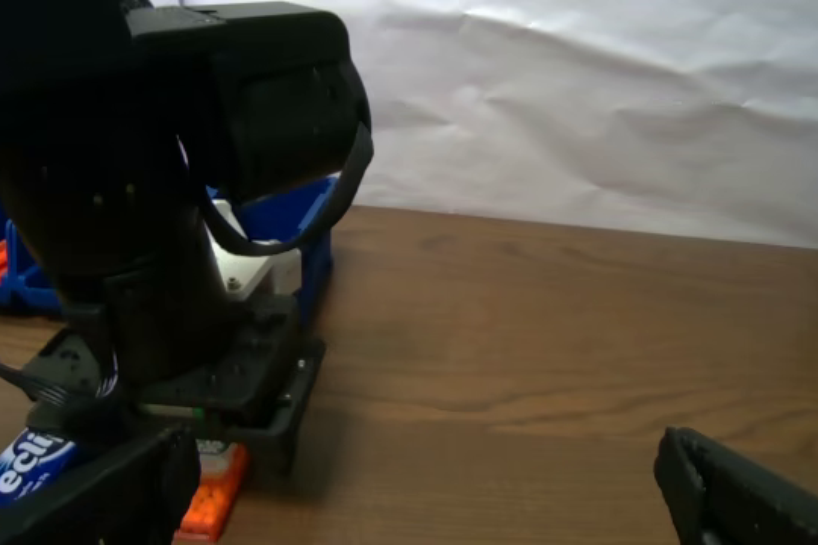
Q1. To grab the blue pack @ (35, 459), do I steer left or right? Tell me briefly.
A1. Left, I think.

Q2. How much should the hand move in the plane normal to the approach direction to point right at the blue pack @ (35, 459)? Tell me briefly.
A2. You'd move 7.7 inches left and 4.7 inches down.

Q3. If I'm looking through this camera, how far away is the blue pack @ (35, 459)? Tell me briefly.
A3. I'd estimate 9.5 inches.

